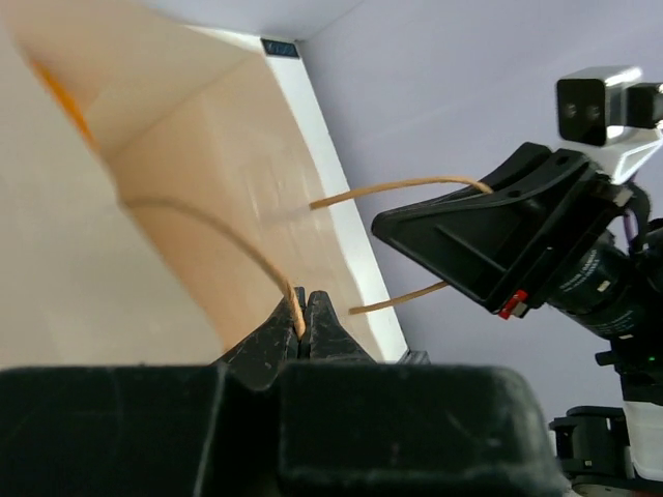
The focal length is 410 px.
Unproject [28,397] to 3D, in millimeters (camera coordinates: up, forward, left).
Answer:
(-12, 33, 24)

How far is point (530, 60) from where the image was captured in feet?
2.20

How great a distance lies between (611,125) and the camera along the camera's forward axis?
236 millimetres

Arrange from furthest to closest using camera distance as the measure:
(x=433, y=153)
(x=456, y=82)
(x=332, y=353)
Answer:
(x=433, y=153) > (x=456, y=82) > (x=332, y=353)

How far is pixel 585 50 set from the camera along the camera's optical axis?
2.065ft

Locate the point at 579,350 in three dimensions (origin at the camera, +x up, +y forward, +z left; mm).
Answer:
(-189, 777, -494)

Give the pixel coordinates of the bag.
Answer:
[207, 176]

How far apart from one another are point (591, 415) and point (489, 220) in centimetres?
40.6

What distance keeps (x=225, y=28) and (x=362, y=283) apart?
527 millimetres

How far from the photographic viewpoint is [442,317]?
3.002 feet

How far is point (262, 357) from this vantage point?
3.30 inches

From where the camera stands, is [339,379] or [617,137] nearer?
[339,379]

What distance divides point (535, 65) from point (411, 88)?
21.4 cm

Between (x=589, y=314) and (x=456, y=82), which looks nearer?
(x=589, y=314)

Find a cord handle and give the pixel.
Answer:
[249,249]

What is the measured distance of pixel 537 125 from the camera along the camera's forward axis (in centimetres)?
69.8

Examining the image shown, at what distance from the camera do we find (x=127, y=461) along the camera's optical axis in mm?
30

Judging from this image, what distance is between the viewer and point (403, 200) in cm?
86.9
